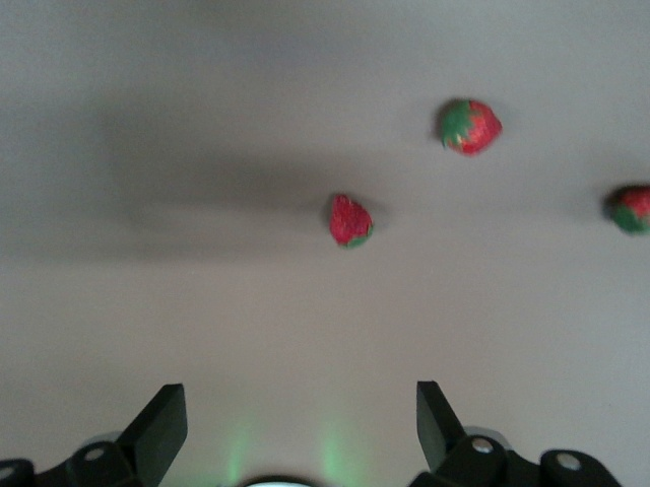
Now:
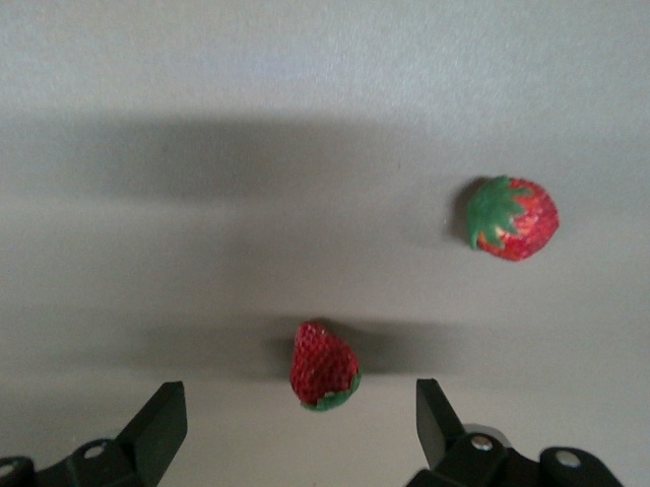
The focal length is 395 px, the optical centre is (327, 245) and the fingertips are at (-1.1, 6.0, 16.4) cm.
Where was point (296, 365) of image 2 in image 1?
[333, 220]
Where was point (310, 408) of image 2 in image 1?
[343, 247]
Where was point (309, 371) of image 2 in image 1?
[342, 226]
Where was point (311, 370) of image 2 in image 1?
[343, 225]
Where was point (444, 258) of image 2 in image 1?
[427, 153]
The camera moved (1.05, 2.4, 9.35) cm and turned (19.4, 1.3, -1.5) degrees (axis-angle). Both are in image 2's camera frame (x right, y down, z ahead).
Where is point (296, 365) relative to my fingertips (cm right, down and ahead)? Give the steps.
Same point in image 1: (333, 220)
Lens distortion: small
With the camera's turn undone = (333, 220) rotated by (-19.4, -1.3, 1.5) degrees = (323, 357)
Shift in x = 323 - 296 = 27 px
Pixels from centre = 323 - 327 = -4 px
Depth = (focal length * move right - pixels from centre * move ahead) / shift = (395 * 1.05 - (-4) * 9.35) / 27 = (414.75 - (-37.4)) / 27 = 452.15 / 27 = 16.7 cm
Right of the camera = (x - centre x) * depth / focal length = (296 - 327) * 16.7 / 395 = -1.3 cm
Down from the camera = (y - centre y) * depth / focal length = (365 - 245) * 16.7 / 395 = 5.1 cm
From the fingertips = (right, down, depth) - fingertips = (-1.3, 5.1, 16.7) - (-1.1, 6.0, 16.4) = (-0.2, -0.9, 0.3) cm
Between the fingers? yes
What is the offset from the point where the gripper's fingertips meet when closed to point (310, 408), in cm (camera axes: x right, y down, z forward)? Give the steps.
Same point in image 1: (343, 247)
Lens distortion: small
With the camera's turn undone = (343, 247) rotated by (-19.4, -1.3, 1.5) degrees = (333, 387)
Shift in x = 333 - 310 = 23 px
Pixels from centre = 333 - 327 = 6 px
Depth = (focal length * move right - pixels from centre * move ahead) / shift = (395 * 1.05 - 6 * 9.35) / 23 = (414.75 - 56.1) / 23 = 358.65 / 23 = 15.6 cm
Right of the camera = (x - centre x) * depth / focal length = (310 - 327) * 15.6 / 395 = -0.7 cm
Down from the camera = (y - centre y) * depth / focal length = (408 - 245) * 15.6 / 395 = 6.4 cm
From the fingertips = (right, down, depth) - fingertips = (-0.7, 6.4, 15.6) - (-1.1, 6.0, 16.4) = (0.4, 0.4, -0.8) cm
Between the fingers? yes
